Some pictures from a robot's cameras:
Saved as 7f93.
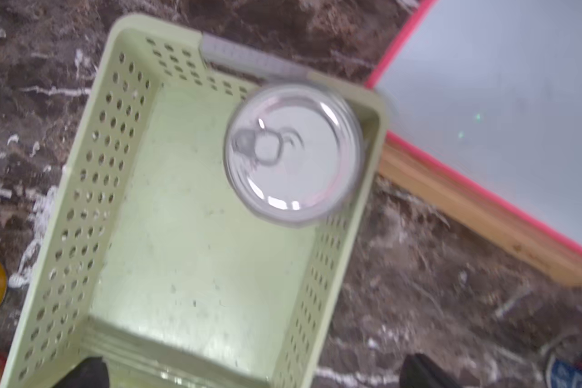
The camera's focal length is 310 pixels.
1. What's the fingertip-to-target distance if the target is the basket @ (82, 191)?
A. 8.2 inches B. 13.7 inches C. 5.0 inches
A
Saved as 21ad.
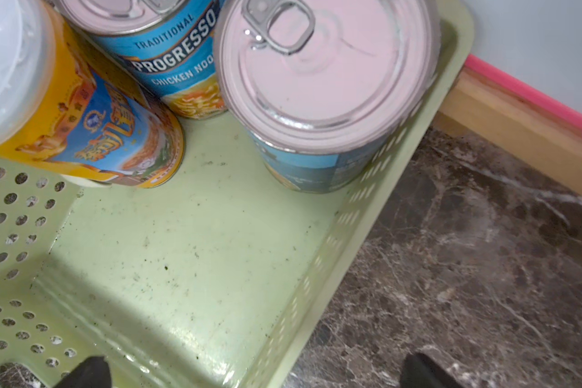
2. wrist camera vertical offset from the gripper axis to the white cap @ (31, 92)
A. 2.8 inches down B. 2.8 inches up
B
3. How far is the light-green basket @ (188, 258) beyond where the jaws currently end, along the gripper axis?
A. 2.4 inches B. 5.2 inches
B
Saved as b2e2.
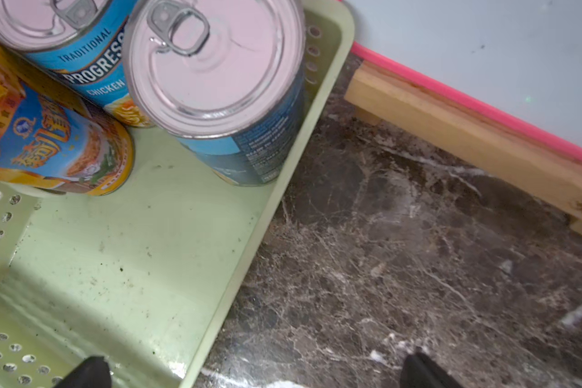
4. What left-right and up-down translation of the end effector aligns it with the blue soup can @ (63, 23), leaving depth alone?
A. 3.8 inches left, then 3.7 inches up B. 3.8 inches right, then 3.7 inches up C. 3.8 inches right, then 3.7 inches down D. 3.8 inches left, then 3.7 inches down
A
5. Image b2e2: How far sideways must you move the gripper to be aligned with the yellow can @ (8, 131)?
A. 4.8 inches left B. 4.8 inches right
A
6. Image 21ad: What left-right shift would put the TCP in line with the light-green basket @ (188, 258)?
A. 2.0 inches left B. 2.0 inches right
A
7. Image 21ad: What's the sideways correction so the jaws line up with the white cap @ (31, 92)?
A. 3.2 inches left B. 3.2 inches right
A
